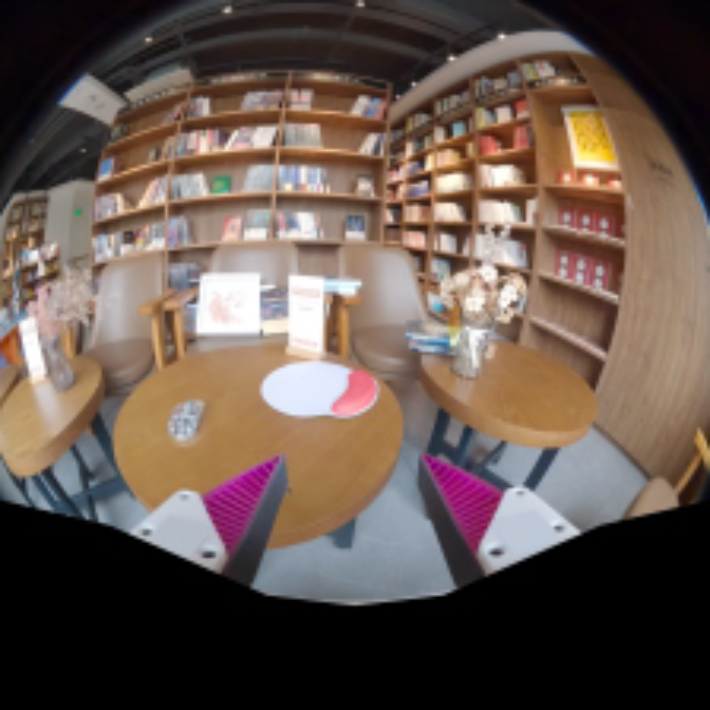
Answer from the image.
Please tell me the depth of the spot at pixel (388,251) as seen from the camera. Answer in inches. 56.6 in
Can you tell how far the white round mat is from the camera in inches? 23.5 in
